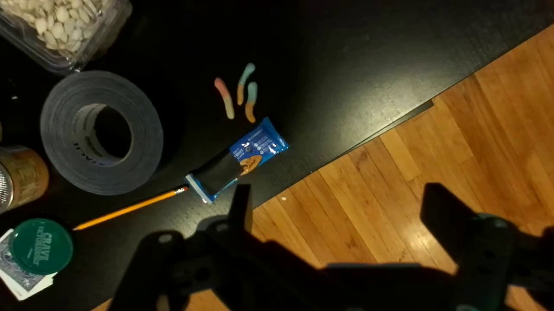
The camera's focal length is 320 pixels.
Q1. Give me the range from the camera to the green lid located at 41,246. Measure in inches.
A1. 18.2 in

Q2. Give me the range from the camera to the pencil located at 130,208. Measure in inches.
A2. 18.0 in

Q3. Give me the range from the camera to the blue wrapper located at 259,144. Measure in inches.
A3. 16.3 in

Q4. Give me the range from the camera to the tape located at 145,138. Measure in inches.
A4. 15.3 in

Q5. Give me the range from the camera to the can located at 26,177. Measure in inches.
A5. 16.1 in

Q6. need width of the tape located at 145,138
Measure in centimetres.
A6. 15.6 cm

